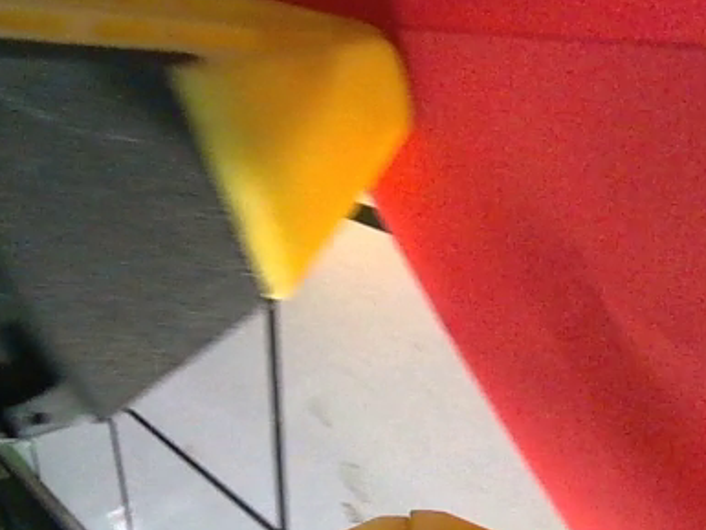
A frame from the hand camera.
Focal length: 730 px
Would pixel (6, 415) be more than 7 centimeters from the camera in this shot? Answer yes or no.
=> yes
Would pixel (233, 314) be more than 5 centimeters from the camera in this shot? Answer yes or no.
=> yes
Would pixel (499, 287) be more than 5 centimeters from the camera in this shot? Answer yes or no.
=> yes
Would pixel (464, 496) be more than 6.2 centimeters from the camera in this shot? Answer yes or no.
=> yes
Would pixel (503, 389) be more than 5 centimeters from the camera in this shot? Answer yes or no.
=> yes
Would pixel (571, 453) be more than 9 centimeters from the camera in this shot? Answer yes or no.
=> yes
